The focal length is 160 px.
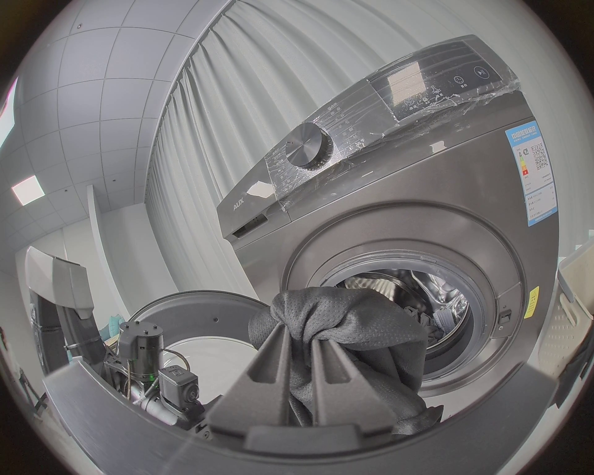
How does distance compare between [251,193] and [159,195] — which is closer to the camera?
[251,193]

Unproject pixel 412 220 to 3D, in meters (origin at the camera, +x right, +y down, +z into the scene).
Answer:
(0.137, -0.021, 0.168)

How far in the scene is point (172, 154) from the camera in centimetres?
154.7

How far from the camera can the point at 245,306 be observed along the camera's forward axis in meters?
0.289

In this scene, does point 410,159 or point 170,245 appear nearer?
point 410,159

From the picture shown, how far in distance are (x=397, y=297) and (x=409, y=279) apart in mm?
110

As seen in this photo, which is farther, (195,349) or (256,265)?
(256,265)

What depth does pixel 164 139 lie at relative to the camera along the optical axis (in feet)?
5.336

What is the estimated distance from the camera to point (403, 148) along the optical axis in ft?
0.462

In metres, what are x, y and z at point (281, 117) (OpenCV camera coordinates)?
(-0.094, -0.688, 0.796)

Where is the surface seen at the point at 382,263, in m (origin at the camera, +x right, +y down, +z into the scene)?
(0.115, 0.035, 0.202)

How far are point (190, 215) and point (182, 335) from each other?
1.722 meters

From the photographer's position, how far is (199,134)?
111.5 centimetres

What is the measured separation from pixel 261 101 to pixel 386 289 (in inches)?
46.06

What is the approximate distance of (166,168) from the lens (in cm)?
173.9

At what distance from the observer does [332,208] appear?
8.35 inches

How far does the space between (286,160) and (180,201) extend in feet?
6.717

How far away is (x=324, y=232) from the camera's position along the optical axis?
0.798 feet

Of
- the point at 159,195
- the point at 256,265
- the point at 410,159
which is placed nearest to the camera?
the point at 410,159

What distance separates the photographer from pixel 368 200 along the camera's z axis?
0.605 ft

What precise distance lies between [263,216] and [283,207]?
2.18 inches

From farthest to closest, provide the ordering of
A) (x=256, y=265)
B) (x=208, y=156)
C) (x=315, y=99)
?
(x=208, y=156), (x=315, y=99), (x=256, y=265)

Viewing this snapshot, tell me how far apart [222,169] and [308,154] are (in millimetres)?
1112
